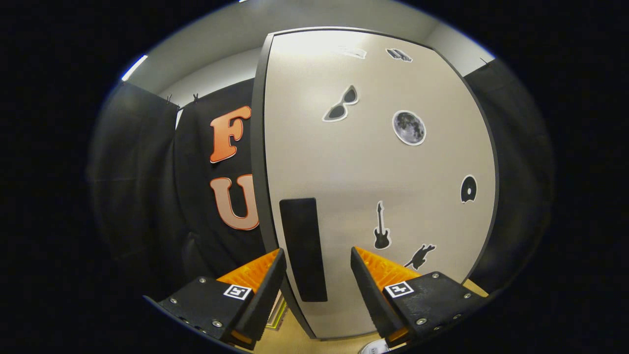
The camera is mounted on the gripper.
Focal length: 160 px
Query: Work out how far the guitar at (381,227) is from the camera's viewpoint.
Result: About 15.1 centimeters from the camera.
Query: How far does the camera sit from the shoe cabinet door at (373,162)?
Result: Approximately 14.9 centimeters.
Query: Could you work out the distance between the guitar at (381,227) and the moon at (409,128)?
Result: ~12.5 centimeters
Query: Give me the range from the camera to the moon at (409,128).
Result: Approximately 14.5 centimeters.
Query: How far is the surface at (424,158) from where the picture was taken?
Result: 14.6 centimeters or so.
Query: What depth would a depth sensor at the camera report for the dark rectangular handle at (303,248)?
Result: 15.2 centimeters or so.
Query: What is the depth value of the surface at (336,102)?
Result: Depth: 14.8 centimeters.
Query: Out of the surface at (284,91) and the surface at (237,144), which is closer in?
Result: The surface at (284,91) is in front.
